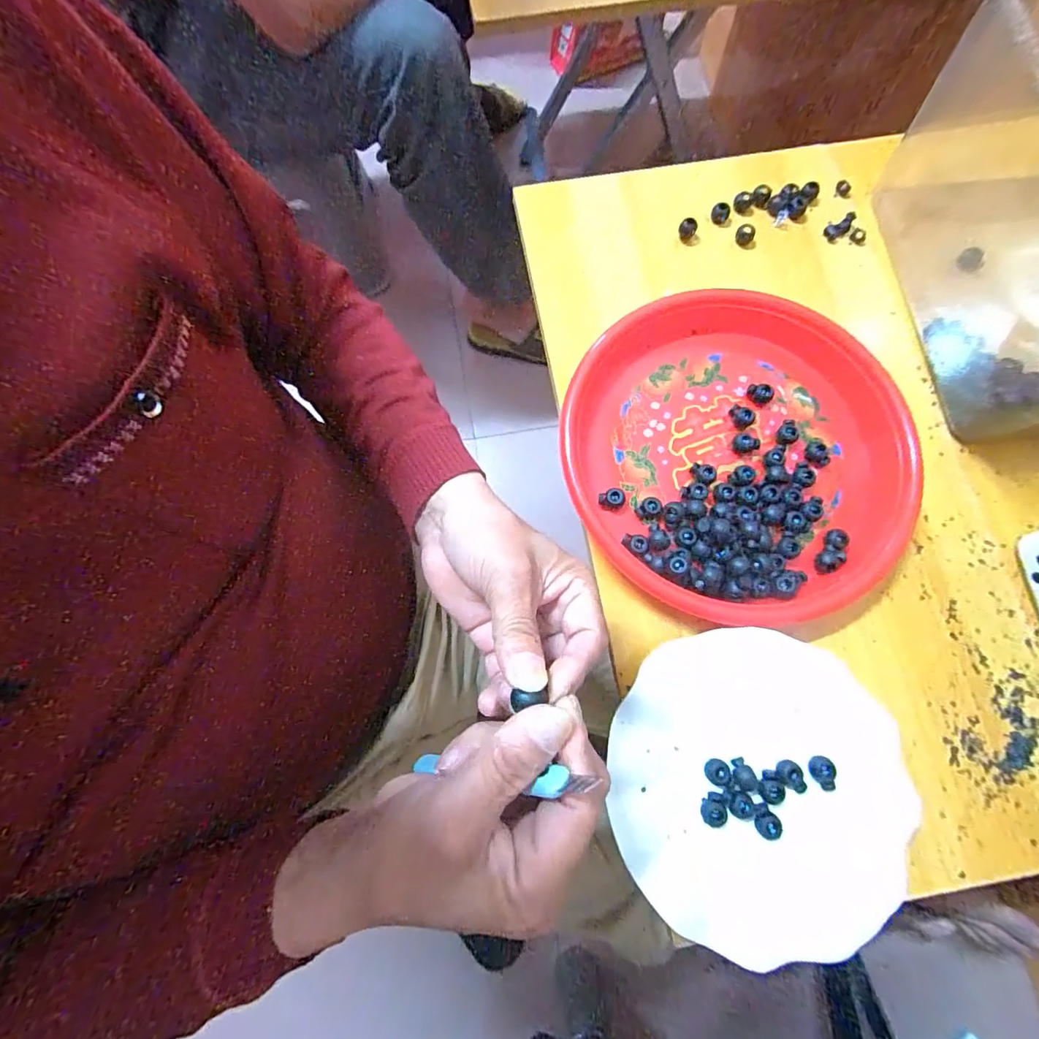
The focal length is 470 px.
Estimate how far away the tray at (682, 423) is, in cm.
35.2
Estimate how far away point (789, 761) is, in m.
0.286
